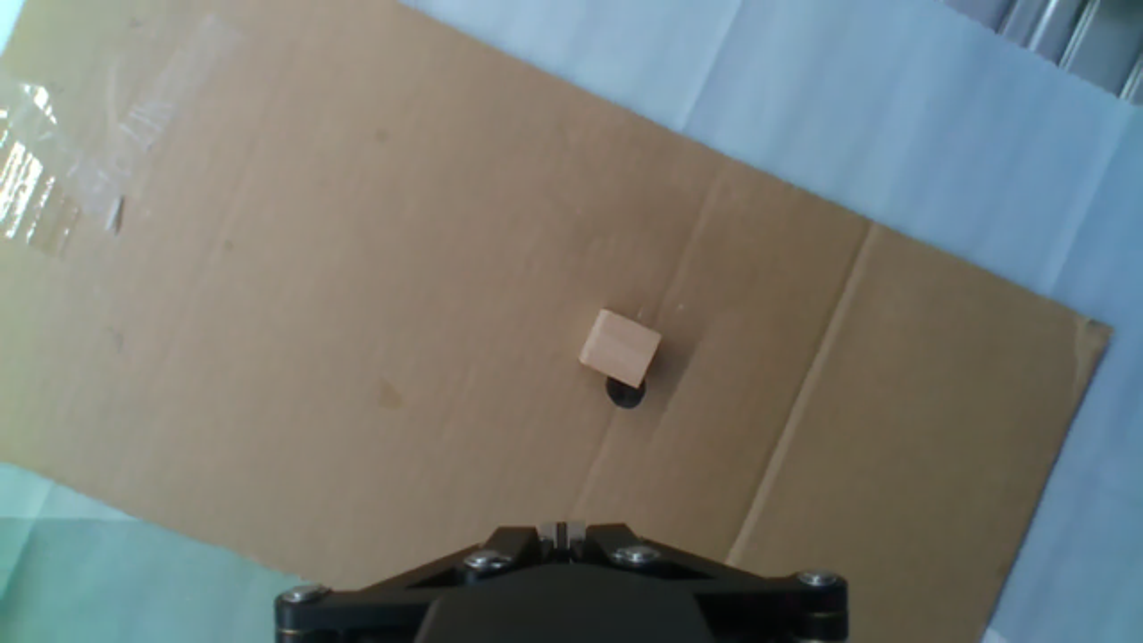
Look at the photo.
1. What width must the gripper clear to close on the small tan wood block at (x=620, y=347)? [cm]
3.2 cm
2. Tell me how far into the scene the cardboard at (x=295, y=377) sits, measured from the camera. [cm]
40.8 cm
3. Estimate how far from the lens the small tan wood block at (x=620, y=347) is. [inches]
15.4 in
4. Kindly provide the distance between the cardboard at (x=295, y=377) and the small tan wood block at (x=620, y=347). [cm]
16.5 cm
